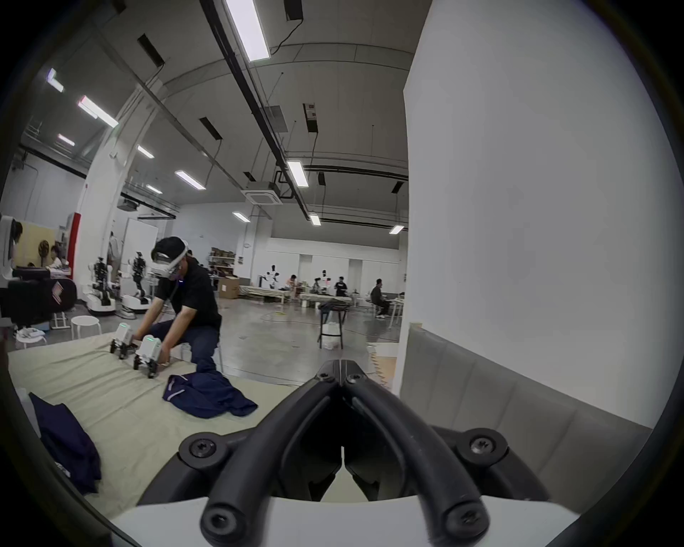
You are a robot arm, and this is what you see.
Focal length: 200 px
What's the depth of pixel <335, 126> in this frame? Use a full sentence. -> The estimated depth of pixel <335, 126> from the camera is 4.76 metres.
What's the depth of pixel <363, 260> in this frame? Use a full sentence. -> The estimated depth of pixel <363, 260> from the camera is 9.11 metres.
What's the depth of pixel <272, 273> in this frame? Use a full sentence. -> The estimated depth of pixel <272, 273> from the camera is 8.77 metres.
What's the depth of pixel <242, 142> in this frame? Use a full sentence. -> The estimated depth of pixel <242, 142> from the camera is 5.35 metres.
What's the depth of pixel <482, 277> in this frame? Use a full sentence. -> The estimated depth of pixel <482, 277> from the camera is 0.54 metres.
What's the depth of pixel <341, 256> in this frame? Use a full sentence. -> The estimated depth of pixel <341, 256> from the camera is 9.05 metres.
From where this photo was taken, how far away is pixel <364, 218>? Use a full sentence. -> In this image, the depth of pixel <364, 218> is roughly 10.11 metres.
